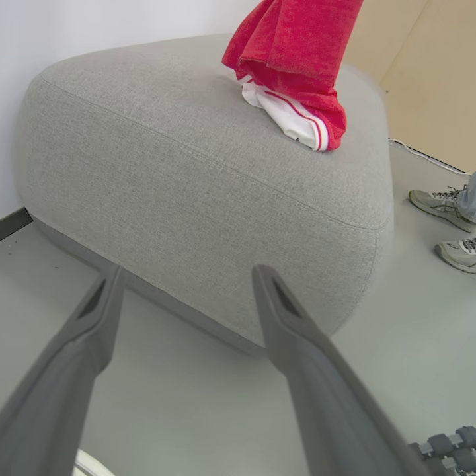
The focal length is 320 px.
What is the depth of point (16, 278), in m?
0.544
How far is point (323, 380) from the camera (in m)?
0.078
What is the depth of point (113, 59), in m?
0.463
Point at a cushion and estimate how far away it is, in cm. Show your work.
Pixel: (196, 164)
Endpoints: (14, 132), (392, 233)
Apparent span = √((392 − 14)² + (233 − 132)²) = 391 px
Actual span ≈ 50.5 cm
Depth = focal length × actual span ÷ apparent span = 320 × 50.5 ÷ 391 = 41.3 cm
